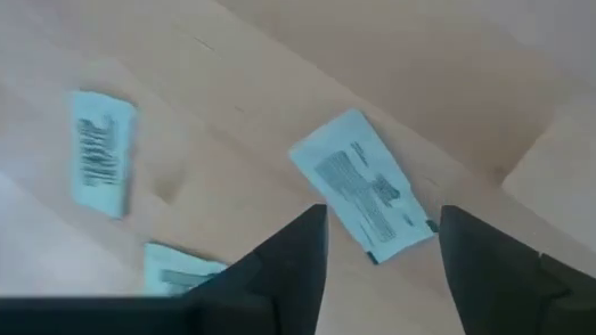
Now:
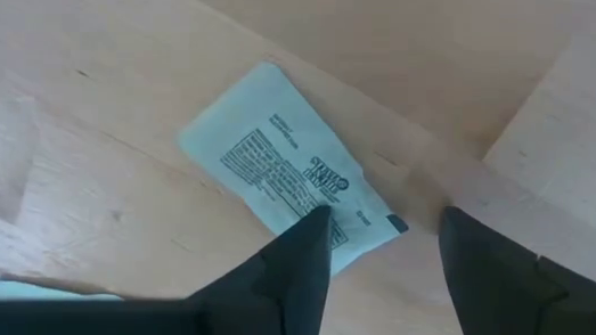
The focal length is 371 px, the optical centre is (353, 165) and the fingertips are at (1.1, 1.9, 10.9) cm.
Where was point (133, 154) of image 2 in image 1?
[259, 161]
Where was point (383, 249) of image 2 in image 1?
[420, 245]
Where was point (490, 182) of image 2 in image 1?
[503, 202]
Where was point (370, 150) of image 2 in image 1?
[417, 173]
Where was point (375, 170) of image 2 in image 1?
[419, 186]
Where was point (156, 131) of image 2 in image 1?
[274, 146]
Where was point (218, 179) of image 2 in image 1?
[311, 182]
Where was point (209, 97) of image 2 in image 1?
[311, 127]
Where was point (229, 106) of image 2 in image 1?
[326, 135]
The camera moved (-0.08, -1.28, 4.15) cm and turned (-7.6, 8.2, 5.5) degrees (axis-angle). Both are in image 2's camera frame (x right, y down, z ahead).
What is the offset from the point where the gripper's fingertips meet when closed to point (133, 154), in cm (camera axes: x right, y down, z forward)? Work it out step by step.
In image 1: (259, 161)
Lens distortion: small
With the camera's turn undone = (259, 161) rotated by (7.6, -8.2, -5.5) degrees = (196, 122)
Disparity in x = 196 - 133 = 63 px
Pixels from centre = 196 - 353 = -157 px
Depth = (focal length × move right - pixels from centre × move ahead) / disparity = (371 × (-0.08) - (-157) × 4.15) / 63 = (-29.68 - (-651.55)) / 63 = 621.87 / 63 = 9.9 cm
Right of the camera = (x - centre x) × depth / focal length = (133 - 353) × 9.9 / 371 = -5.9 cm
Down from the camera = (y - centre y) × depth / focal length = (154 - 165) × 9.9 / 371 = -0.3 cm
Offset = (right, down, depth) - fingertips = (-5.9, -0.3, 9.9) - (1.1, 1.9, 10.9) = (-7.0, -2.2, -1.0) cm
Would the fingertips close on that exact spot? no
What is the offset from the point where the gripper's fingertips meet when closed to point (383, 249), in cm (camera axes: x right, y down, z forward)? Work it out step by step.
In image 1: (420, 245)
Lens distortion: small
With the camera's turn undone = (420, 245) rotated by (7.6, -8.2, -5.5) degrees = (370, 190)
Disparity in y = 190 - 249 = -59 px
Pixels from centre = 190 - 165 = 25 px
Depth = (focal length × move down - pixels from centre × move ahead) / disparity = (371 × (-1.28) - 25 × 4.15) / (-59) = (-474.88 - 103.75) / (-59) = -578.63 / (-59) = 9.8 cm
Right of the camera = (x - centre x) × depth / focal length = (383 - 353) × 9.8 / 371 = 0.8 cm
Down from the camera = (y - centre y) × depth / focal length = (249 - 165) × 9.8 / 371 = 2.2 cm
Offset = (right, down, depth) - fingertips = (0.8, 2.2, 9.8) - (1.1, 1.9, 10.9) = (-0.3, 0.3, -1.1) cm
Would the fingertips close on that exact spot? yes
